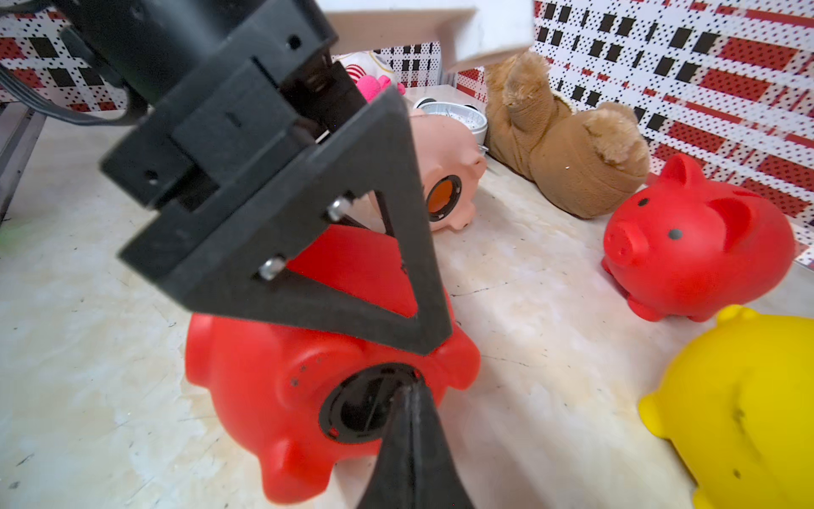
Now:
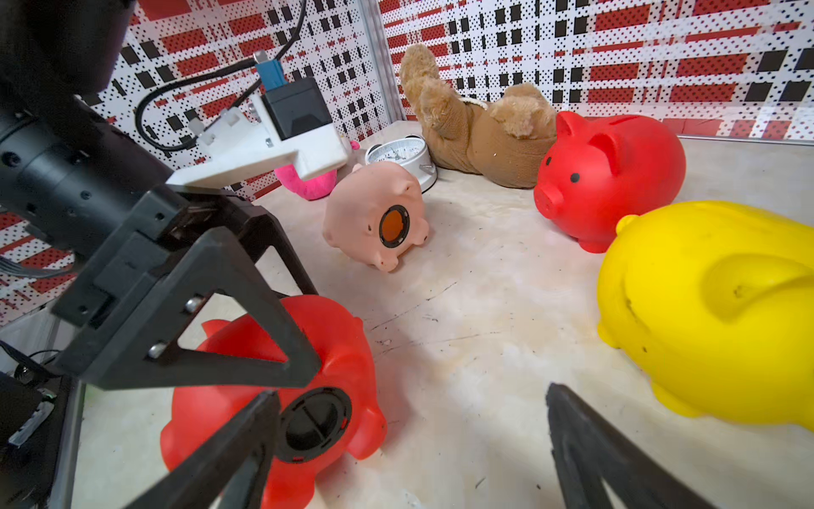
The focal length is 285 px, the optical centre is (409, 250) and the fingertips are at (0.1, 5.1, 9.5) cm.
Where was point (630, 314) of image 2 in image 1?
[735, 428]
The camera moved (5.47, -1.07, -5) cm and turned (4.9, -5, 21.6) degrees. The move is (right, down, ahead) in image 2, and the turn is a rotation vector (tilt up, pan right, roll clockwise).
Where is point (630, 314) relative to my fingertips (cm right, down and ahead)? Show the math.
Same point in image 1: (735, 428)
Lens distortion: small
Corrected for the turn = (735, 428) rotated by (-4.9, 5, -21.6) degrees = (873, 324)
Disparity in x = 873 − 630 = 243 px
Pixels from centre = 873 − 409 = 464 px
Depth = (focal length × move right − pixels from centre × move ahead) ÷ disparity = (285 × 5.47 − 464 × (-5)) ÷ 243 = (1558.95 − (-2320)) ÷ 243 = 3878.95 ÷ 243 = 16.0 cm
Right of the camera ≈ 12.4 cm
Down from the camera ≈ 3.4 cm
Offset = (right, down, depth) − fingertips = (12.4, 3.4, 16.0) − (0.1, 5.1, 9.5) = (12.3, -1.7, 6.5) cm
Between the fingers? no
